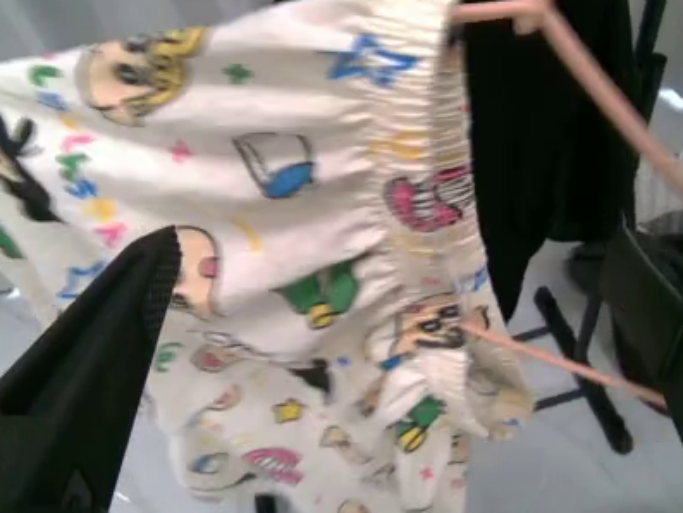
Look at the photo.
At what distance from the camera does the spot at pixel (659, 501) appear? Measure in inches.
roughly 40.4 inches
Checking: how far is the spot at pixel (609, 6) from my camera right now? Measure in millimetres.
roughly 420 millimetres
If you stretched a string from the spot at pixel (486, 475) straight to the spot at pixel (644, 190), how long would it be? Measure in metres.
roughly 0.627 metres
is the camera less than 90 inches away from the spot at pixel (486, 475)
yep
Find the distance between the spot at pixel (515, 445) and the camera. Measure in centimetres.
roughly 113.0 centimetres
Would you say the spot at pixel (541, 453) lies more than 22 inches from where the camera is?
yep
